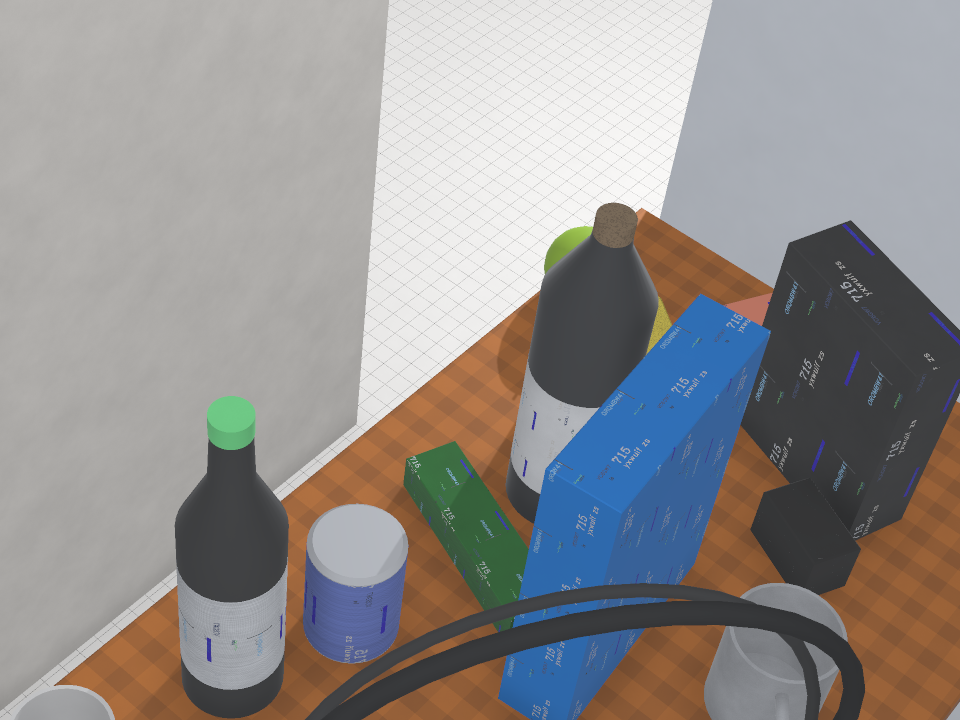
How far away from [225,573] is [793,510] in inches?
19.30

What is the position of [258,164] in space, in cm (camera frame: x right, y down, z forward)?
(-22.7, -20.0, 176.9)

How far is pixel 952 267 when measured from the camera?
1571mm

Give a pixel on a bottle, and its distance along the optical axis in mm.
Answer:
(232, 574), 1138 mm

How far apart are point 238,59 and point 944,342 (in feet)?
2.38

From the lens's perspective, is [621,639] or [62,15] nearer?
[621,639]

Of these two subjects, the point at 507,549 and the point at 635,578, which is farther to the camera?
the point at 507,549

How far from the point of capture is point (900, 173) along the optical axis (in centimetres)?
155.2

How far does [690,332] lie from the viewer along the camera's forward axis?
119.6cm

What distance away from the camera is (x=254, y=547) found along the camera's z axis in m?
1.13

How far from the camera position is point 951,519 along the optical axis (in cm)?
147.0

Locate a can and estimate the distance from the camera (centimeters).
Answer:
[354, 582], 123.4 centimeters

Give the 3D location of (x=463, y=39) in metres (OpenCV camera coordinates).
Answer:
(-0.028, -0.535, 2.885)

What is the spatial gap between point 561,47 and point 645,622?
205.9cm

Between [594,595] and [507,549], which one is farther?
[507,549]

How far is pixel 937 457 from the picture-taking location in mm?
1516

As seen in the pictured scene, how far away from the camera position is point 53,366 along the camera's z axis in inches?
65.98

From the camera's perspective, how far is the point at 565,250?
155.1 centimetres

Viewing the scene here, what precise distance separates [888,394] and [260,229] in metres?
0.77
